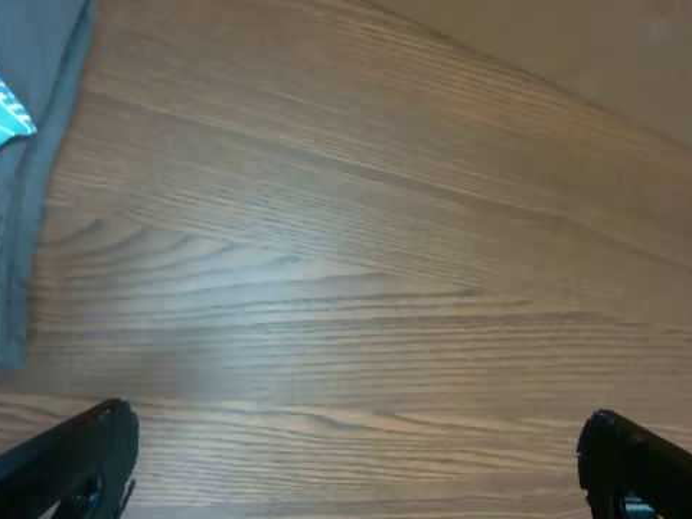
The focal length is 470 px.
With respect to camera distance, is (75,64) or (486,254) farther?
(486,254)

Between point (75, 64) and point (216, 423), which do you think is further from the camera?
point (216, 423)

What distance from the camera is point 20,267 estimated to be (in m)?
0.283

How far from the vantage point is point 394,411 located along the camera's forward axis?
0.408 m

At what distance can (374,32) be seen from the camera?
44.4cm

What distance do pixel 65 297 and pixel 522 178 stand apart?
43.5 cm

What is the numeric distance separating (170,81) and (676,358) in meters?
0.645

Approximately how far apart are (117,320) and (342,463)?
0.207 m

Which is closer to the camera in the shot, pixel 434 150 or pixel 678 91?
pixel 434 150

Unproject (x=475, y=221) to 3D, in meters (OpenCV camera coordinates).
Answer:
(0.130, -0.038, 0.467)

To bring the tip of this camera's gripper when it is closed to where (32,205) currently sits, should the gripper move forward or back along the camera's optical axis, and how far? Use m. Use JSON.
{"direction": "forward", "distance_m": 0.191}

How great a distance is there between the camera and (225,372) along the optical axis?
0.356 meters

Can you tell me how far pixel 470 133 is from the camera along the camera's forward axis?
477mm

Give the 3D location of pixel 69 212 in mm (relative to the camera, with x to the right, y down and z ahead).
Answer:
(-189, -32, 327)

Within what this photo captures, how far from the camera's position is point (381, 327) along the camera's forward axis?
1.351 ft

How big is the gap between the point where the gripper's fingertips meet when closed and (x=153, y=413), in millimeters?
285

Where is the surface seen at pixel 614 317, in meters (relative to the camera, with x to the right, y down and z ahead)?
(0.314, 0.068, 0.533)

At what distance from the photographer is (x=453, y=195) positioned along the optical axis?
0.459 m

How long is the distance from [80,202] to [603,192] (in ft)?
1.777

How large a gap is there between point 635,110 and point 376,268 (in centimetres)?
40.6

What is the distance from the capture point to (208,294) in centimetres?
35.7

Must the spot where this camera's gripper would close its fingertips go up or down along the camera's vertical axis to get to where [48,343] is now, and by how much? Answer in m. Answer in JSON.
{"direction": "down", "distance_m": 0.022}

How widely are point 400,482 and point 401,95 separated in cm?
35.3

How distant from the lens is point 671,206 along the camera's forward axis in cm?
60.1

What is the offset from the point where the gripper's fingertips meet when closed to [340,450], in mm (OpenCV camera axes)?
(-6, 123, 290)

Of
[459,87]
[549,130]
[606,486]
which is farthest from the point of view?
[549,130]

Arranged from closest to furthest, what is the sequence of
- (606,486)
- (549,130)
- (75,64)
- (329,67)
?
(606,486), (75,64), (329,67), (549,130)
